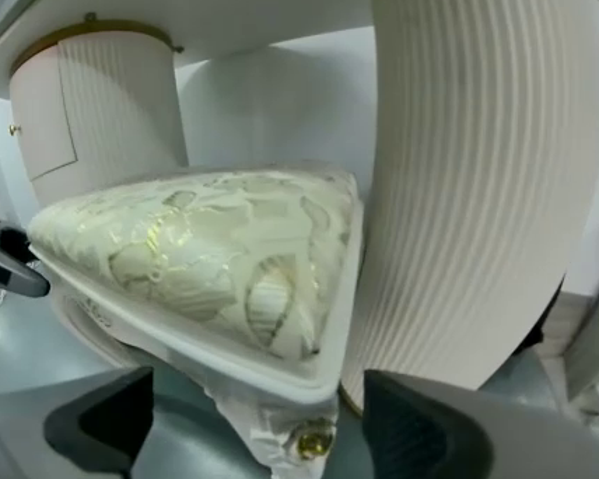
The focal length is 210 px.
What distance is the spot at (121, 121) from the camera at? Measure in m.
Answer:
0.266 meters
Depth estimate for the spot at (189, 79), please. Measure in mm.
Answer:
567 millimeters
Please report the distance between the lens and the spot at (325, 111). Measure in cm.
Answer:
58.2 centimeters
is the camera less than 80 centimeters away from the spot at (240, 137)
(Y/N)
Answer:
Y
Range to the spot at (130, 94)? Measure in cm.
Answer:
26.6 centimeters
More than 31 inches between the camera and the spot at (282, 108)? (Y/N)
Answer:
N
